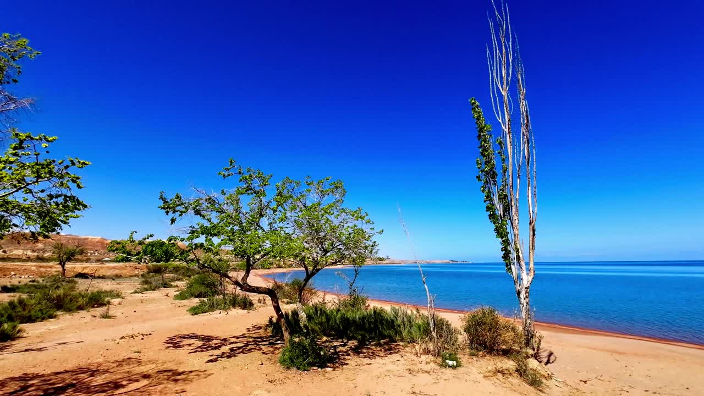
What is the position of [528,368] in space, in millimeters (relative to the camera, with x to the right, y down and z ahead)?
(4362, 4212, 7637)

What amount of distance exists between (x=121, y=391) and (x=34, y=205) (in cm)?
399

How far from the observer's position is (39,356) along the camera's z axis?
8000 mm

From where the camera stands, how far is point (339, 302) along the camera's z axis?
14.3 m

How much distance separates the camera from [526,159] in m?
8.83

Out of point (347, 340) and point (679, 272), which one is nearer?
point (347, 340)

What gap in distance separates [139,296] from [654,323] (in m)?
30.2

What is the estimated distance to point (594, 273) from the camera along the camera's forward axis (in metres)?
76.2

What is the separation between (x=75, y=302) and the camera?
1495cm

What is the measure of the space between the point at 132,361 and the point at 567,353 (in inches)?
509

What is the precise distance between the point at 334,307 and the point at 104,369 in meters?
8.92

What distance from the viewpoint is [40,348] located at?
8.61m

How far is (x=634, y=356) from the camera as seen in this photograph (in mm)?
10227

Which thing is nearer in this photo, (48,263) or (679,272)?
(48,263)

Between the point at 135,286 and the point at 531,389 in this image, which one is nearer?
the point at 531,389

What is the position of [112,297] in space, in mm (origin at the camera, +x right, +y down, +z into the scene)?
(-14018, 5842, 18062)

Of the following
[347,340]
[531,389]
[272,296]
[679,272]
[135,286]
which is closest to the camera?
[531,389]

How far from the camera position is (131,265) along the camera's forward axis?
42.0m

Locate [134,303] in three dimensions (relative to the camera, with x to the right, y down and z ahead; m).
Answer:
(-12.19, 5.93, 17.30)

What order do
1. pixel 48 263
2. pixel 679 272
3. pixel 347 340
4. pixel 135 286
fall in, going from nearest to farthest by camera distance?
1. pixel 347 340
2. pixel 135 286
3. pixel 48 263
4. pixel 679 272

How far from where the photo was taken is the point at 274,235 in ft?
23.7

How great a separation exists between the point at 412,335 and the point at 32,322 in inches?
578

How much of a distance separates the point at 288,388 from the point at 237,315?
29.6 feet
